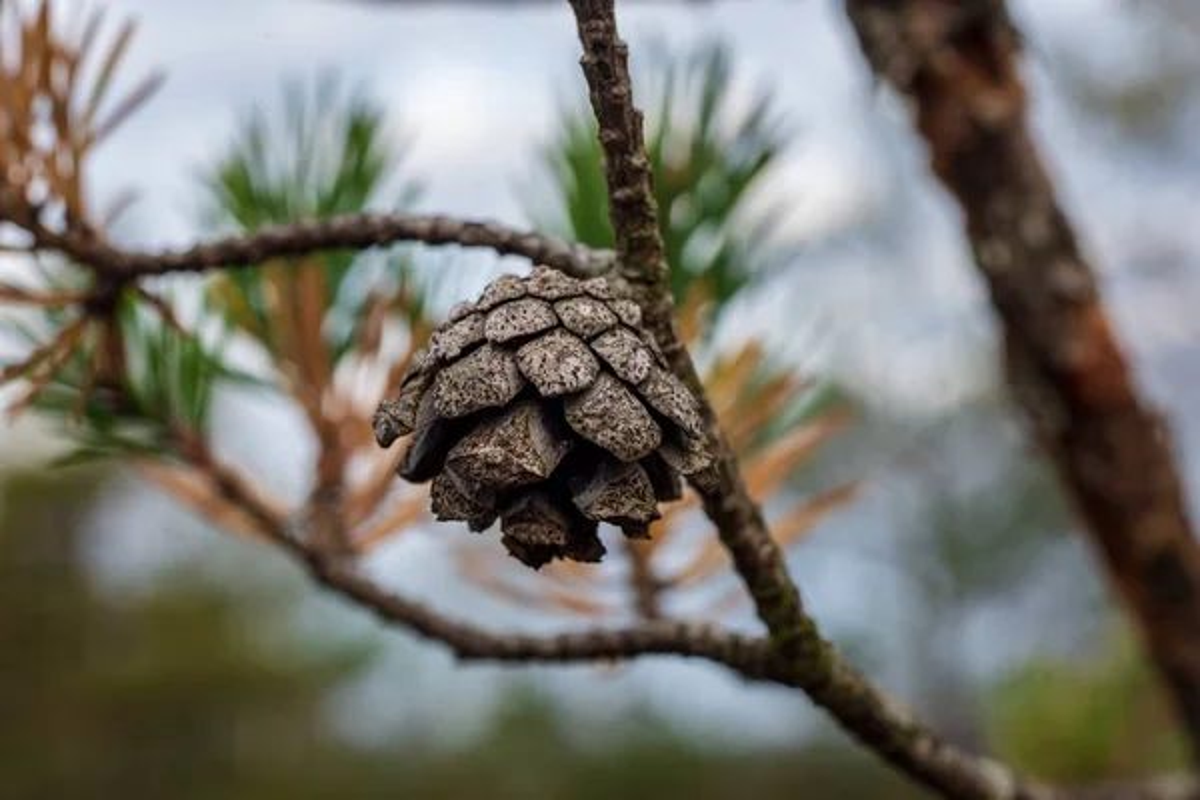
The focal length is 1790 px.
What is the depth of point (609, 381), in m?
0.226
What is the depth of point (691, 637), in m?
0.304
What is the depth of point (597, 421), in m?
0.224
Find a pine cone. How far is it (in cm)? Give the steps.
Pixel: (547, 419)
Edge pixels: (407, 379), (707, 463)
Apparent size = √((707 - 407)² + (463 - 379)²) = 312 px
Real size ≈ 4.0 cm
Depth = focal length · real size / apparent size = 1790 · 4.0 / 312 = 22.9 cm
